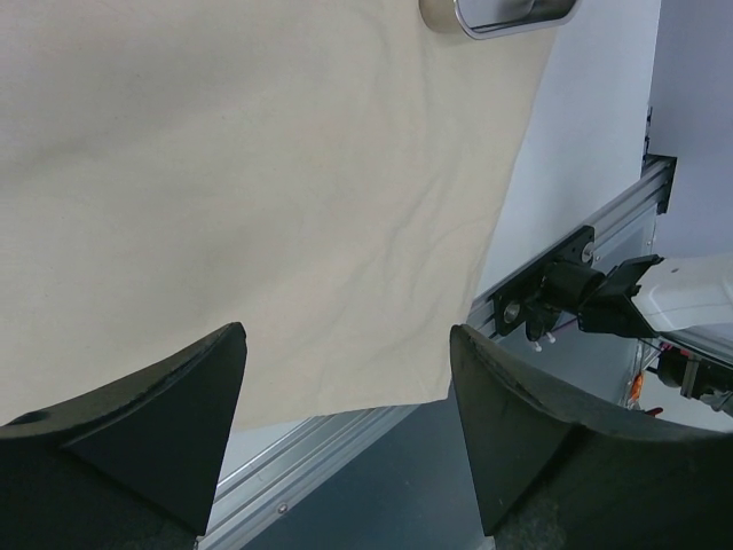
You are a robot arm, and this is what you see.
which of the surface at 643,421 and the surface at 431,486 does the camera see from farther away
The surface at 431,486.
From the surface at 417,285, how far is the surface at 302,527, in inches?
11.1 inches.
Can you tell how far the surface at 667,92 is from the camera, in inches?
25.5 inches.
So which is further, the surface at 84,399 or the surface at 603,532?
The surface at 84,399.
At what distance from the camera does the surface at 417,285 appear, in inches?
17.5 inches.
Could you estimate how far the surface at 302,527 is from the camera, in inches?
18.6 inches.
